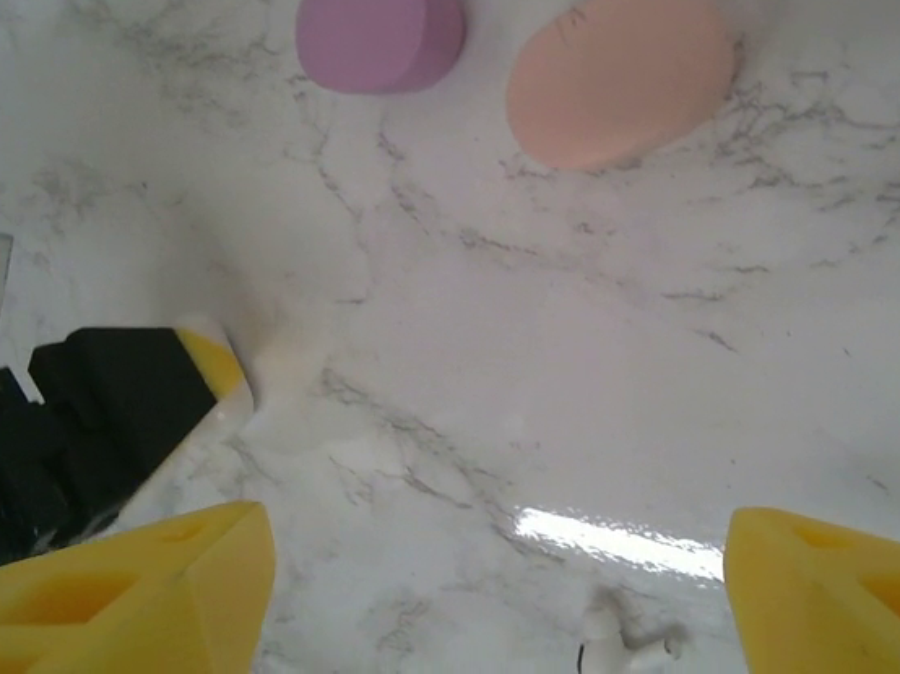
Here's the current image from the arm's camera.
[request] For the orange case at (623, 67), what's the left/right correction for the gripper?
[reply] right by 29 millimetres
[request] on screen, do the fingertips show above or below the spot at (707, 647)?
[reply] above
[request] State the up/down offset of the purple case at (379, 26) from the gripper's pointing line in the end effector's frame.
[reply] up by 58 millimetres
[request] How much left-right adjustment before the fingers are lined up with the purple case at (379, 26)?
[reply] left by 39 millimetres
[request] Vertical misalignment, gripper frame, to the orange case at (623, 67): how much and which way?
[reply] up by 53 millimetres
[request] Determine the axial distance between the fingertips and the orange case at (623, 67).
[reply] approx. 95 millimetres
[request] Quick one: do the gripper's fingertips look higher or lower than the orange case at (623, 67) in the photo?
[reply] lower
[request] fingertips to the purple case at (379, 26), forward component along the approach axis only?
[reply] approx. 146 millimetres
